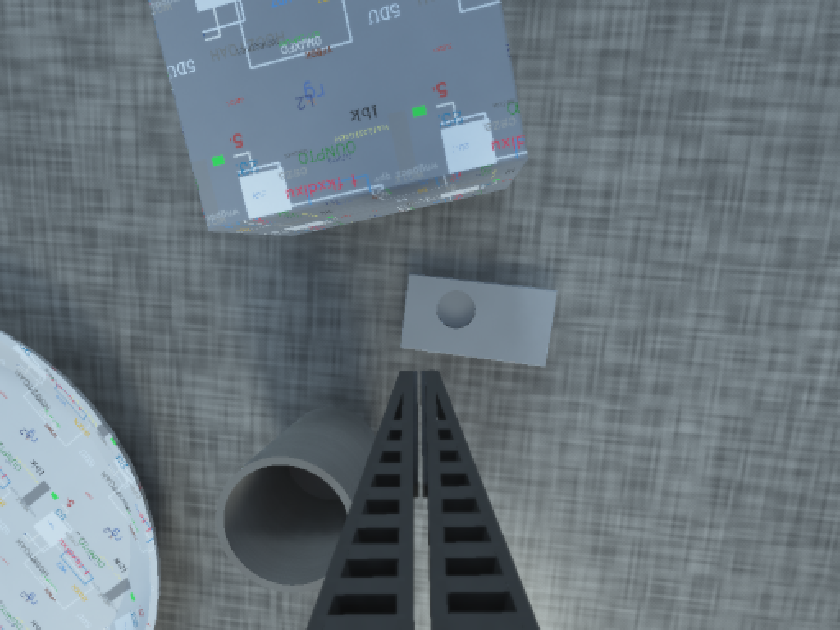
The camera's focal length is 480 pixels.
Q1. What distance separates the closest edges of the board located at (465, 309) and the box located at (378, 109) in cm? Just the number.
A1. 3

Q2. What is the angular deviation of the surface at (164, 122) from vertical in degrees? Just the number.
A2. 90

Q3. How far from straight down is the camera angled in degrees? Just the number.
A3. 10

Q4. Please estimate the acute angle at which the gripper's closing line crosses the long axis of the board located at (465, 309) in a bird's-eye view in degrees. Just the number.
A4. 7

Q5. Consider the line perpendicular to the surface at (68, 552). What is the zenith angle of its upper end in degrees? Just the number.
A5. 0

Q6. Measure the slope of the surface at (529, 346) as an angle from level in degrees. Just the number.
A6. 0

